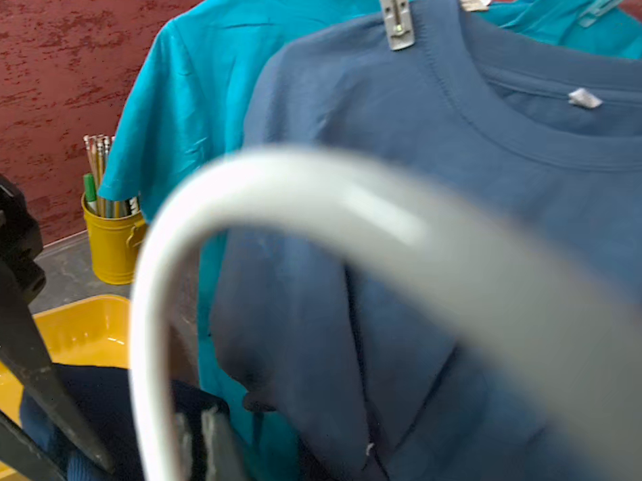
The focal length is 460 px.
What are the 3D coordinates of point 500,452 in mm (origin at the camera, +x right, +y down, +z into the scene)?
(127, 148, 422)

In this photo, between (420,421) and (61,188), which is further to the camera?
(61,188)

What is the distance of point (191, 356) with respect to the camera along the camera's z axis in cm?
56.5

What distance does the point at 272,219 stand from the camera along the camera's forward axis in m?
0.05

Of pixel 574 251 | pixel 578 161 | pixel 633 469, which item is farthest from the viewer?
pixel 574 251

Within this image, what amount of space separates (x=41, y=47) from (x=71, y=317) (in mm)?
350

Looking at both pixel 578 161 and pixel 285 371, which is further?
pixel 285 371

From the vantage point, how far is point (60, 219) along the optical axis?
2.287 ft

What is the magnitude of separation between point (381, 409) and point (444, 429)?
66 millimetres

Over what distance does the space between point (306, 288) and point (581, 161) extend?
6.88 inches

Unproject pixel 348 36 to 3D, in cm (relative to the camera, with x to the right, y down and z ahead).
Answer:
(1.4, -10.8, 26.1)

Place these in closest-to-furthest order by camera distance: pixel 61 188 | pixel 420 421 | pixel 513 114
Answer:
1. pixel 513 114
2. pixel 420 421
3. pixel 61 188

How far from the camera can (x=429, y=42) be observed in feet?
0.87

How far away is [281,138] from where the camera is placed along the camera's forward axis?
286 mm

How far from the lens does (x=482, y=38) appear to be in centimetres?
27.2

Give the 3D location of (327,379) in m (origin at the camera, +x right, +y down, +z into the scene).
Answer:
(0.000, 0.090, 0.348)

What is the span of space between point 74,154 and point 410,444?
22.85 inches

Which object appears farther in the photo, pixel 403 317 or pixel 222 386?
pixel 222 386

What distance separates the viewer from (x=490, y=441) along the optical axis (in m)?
0.42

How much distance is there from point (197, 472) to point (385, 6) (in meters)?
0.23

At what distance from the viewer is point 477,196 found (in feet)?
1.05

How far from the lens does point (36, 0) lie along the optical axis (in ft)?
1.64

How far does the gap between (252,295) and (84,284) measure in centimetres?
38.5
